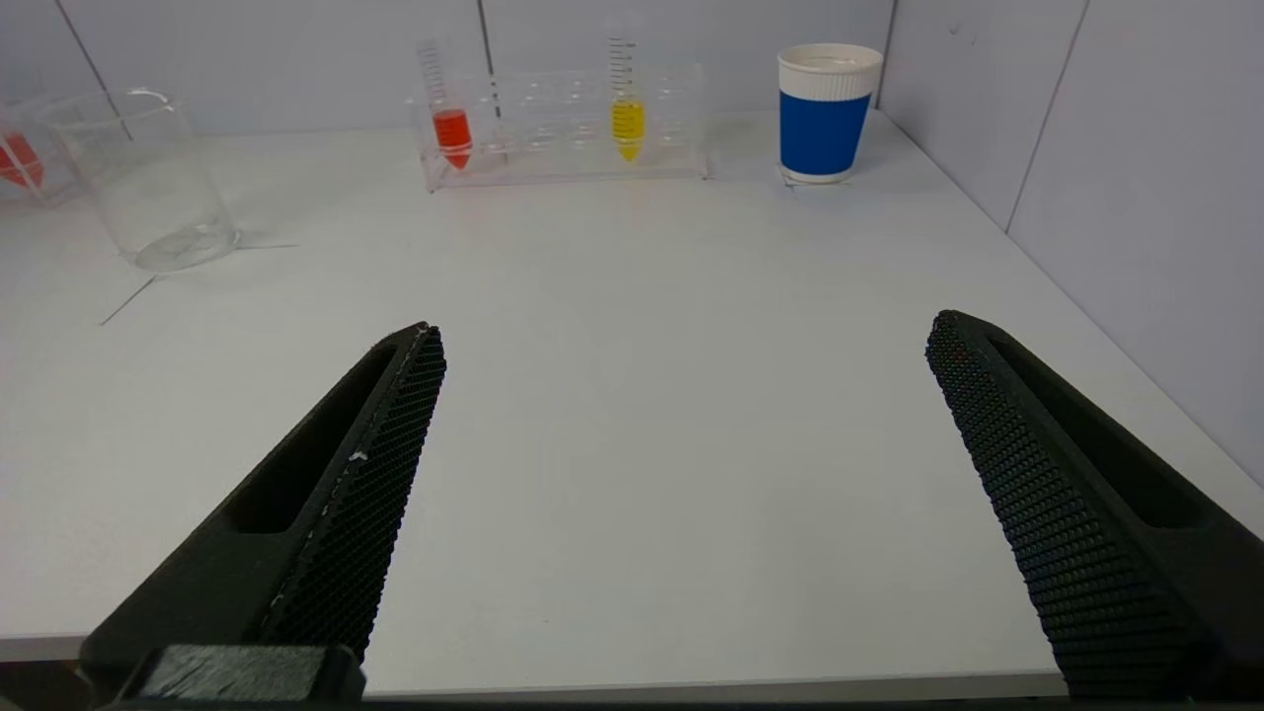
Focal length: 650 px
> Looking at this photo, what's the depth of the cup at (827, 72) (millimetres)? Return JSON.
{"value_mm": 458}
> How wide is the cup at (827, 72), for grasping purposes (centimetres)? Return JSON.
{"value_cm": 6.4}
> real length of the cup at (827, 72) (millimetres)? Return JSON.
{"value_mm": 109}
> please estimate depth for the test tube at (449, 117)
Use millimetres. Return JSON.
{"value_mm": 520}
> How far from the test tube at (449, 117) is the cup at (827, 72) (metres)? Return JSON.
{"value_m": 0.294}
